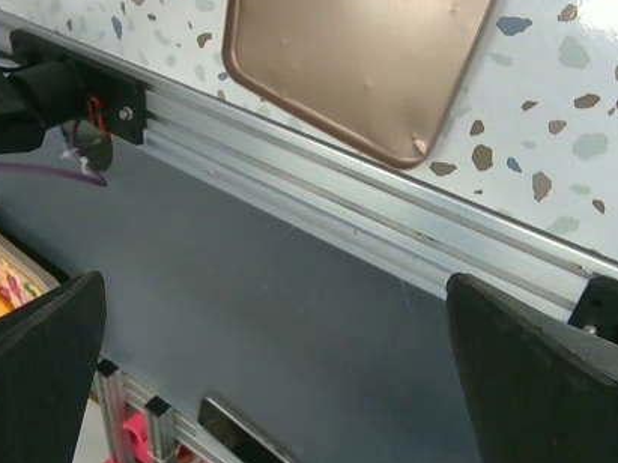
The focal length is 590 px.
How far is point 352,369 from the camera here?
577 mm

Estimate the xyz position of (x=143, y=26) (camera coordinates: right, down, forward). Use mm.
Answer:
(-148, -184, 516)

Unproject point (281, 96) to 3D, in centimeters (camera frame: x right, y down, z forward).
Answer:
(-2.2, -10.6, 46.3)

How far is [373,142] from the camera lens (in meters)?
0.44

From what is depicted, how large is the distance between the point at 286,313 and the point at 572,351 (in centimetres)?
50.8

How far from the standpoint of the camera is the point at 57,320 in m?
0.12

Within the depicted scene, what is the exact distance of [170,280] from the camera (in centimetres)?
69.0

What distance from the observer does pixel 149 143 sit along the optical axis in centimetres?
58.8

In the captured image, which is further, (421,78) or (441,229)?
(441,229)

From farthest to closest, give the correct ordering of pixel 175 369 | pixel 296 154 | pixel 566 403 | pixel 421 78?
pixel 175 369
pixel 296 154
pixel 421 78
pixel 566 403

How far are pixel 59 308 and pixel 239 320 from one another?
539 millimetres

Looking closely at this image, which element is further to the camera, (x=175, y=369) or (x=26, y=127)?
(x=175, y=369)

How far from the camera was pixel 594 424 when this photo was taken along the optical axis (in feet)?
0.27

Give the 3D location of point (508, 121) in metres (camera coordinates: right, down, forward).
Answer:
(0.125, -0.070, 0.376)

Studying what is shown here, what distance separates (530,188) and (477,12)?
0.386 feet

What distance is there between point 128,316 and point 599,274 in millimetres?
601

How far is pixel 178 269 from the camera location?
67.0 centimetres

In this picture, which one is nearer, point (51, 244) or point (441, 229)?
point (441, 229)

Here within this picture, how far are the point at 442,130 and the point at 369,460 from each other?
0.39 metres

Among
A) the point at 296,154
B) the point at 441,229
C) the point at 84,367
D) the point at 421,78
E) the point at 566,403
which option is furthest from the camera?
the point at 296,154

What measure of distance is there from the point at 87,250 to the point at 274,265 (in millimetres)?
333

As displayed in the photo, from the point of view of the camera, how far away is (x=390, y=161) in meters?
0.43

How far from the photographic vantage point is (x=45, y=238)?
83.2 cm
